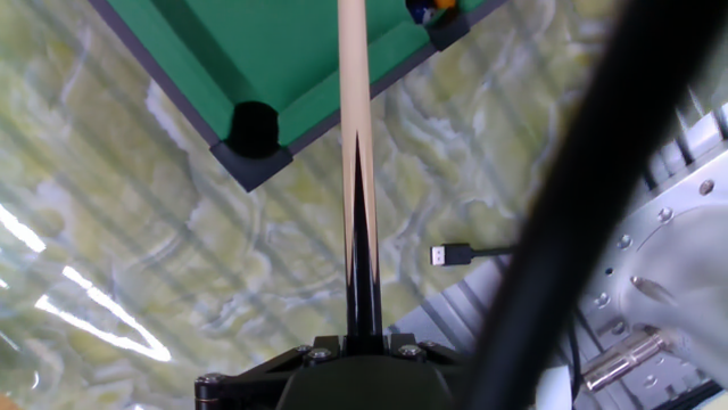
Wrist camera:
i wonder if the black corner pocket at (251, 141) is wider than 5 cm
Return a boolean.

false

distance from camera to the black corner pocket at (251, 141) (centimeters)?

Close to 34.1 cm.

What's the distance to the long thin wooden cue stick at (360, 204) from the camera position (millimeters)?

Maybe 166 mm.

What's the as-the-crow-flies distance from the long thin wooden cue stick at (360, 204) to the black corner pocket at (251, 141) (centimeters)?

Looks like 19.6 cm.

